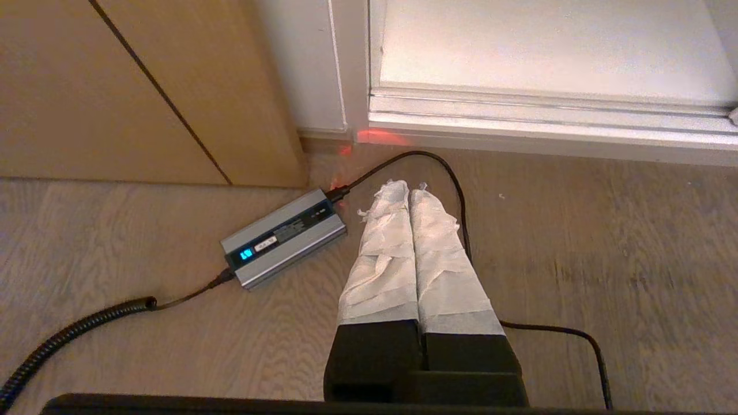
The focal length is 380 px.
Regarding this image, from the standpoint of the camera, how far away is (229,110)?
1.814 ft

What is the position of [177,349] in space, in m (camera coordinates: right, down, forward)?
(-0.341, 0.247, 0.676)

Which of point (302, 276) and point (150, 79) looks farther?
point (302, 276)

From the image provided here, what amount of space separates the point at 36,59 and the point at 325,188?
1.599 ft

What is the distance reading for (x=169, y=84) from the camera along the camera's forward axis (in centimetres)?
50.6

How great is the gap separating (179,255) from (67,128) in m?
0.29

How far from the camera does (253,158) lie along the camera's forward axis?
67.9 cm

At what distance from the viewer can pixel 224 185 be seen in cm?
80.9

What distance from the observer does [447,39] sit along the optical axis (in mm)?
862

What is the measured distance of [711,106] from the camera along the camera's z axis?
79.2 cm

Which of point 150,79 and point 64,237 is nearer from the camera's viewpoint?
point 150,79

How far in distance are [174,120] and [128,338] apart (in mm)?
412

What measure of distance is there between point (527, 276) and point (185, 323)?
648mm

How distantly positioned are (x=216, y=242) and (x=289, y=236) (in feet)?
0.55

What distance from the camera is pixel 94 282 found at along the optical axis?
2.392 ft

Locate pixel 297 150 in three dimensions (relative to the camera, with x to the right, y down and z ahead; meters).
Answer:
(-0.125, -0.111, 0.676)

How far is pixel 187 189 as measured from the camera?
807mm

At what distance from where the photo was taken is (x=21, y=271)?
743mm

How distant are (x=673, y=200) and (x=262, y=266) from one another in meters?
0.85

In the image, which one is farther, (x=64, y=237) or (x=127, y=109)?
(x=64, y=237)

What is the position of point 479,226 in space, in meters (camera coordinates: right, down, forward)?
(0.228, 0.029, 0.764)
